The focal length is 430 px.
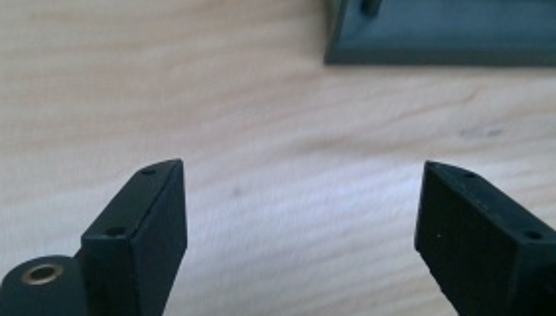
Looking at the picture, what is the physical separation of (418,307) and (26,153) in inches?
6.23

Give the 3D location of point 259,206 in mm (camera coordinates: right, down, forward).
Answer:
(-7, 19, 164)

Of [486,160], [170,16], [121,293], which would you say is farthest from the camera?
[170,16]

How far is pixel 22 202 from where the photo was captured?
0.502 ft

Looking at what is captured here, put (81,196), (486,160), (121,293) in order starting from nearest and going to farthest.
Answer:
(121,293)
(81,196)
(486,160)

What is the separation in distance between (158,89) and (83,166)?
46mm

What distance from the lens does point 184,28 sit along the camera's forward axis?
0.206m

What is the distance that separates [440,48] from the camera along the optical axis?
0.200 m

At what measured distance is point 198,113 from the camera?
0.182 m

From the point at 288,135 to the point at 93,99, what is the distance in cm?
8.4

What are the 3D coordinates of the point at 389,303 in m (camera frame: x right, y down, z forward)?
(0.039, 0.051, 0.151)

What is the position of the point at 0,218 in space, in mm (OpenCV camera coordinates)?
(-100, 22, 149)

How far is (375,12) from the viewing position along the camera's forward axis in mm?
198

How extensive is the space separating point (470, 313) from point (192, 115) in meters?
0.133

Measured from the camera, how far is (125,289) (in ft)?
0.227

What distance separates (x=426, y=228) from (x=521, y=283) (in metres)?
0.028

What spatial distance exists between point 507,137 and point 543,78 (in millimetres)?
47

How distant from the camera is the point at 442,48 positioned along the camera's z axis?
0.657 ft

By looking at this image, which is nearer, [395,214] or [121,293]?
[121,293]

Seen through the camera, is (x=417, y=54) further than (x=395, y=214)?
Yes

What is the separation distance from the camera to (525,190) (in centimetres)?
18.2

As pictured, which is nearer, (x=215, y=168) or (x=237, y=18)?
(x=215, y=168)

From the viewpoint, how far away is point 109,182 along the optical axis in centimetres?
16.1
